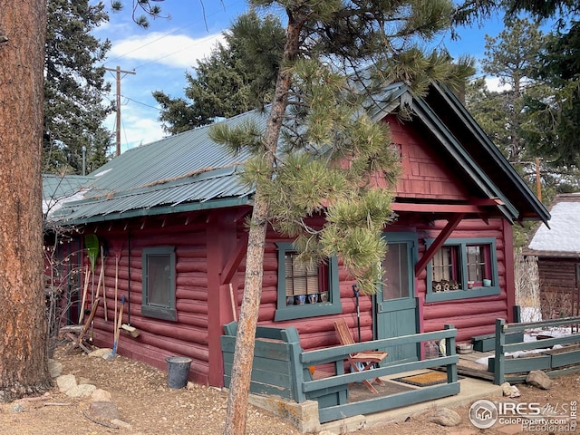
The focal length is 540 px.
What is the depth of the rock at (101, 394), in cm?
657.4
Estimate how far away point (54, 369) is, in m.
7.340
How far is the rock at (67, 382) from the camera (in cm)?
675.0
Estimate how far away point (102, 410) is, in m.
6.004
